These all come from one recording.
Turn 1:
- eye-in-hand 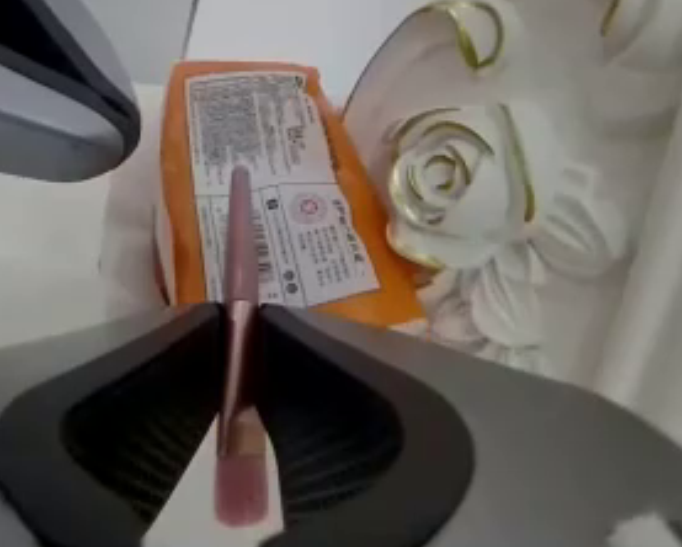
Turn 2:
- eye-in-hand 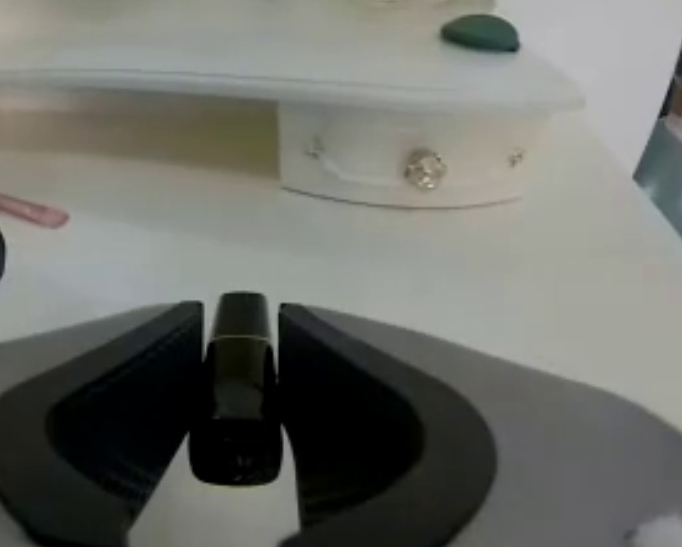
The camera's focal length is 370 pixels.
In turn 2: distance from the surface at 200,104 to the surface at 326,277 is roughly 0.218 metres
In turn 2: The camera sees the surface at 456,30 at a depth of 0.226 metres.
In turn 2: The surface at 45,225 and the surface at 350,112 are 0.214 metres apart.
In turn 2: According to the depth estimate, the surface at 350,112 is 0.196 metres from the camera.
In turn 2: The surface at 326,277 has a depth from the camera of 0.213 metres.
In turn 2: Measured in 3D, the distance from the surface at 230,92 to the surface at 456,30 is 0.170 metres.
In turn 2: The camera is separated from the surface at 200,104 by 0.305 metres.
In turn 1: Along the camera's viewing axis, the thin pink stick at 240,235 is 0.132 metres out.
